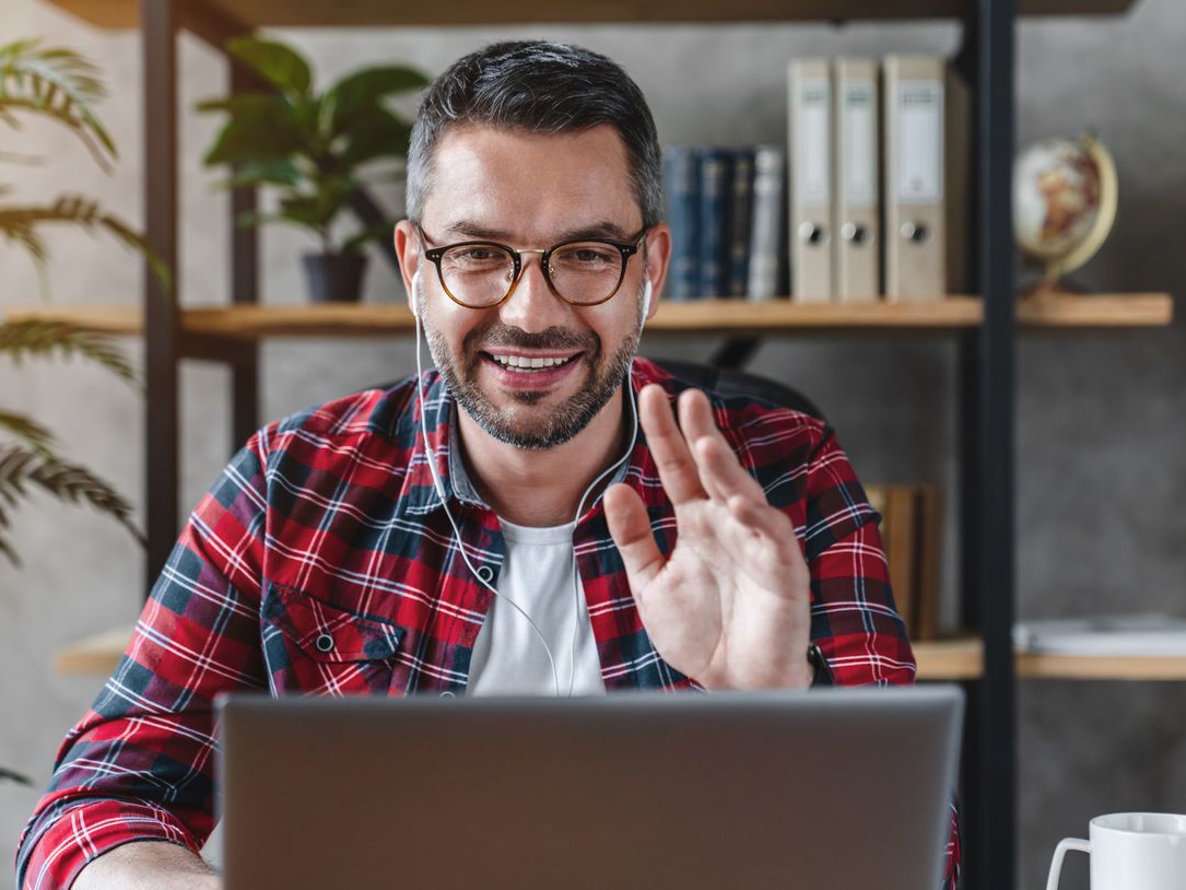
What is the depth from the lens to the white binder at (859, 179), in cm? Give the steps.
Edge pixels: (856, 59), (856, 302)
True size across the line of sight ≈ 35.2 cm
Size in pixels = 302 - 59 = 243 px
Focal length ≈ 1200 px
Depth = focal length × true size / size in pixels = 1200 × 35.2 / 243 = 173.8 cm
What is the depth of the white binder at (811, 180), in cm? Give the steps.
Edge pixels: (810, 59), (808, 302)
True size across the line of sight ≈ 35.3 cm
Size in pixels = √((810 - 808)² + (302 - 59)²) = 243 px
Depth = focal length × true size / size in pixels = 1200 × 35.3 / 243 = 174.3 cm
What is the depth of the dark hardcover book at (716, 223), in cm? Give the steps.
Edge pixels: (714, 149), (713, 299)
True size across the line of sight ≈ 22.2 cm
Size in pixels = √((714 - 713)² + (299 - 149)²) = 150 px
Depth = focal length × true size / size in pixels = 1200 × 22.2 / 150 = 177.6 cm
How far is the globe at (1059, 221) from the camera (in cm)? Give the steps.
Edge pixels: (1052, 137), (1051, 287)
True size across the line of sight ≈ 21.8 cm
Size in pixels = √((1052 - 1051)² + (287 - 137)²) = 150 px
Depth = focal length × true size / size in pixels = 1200 × 21.8 / 150 = 174.4 cm
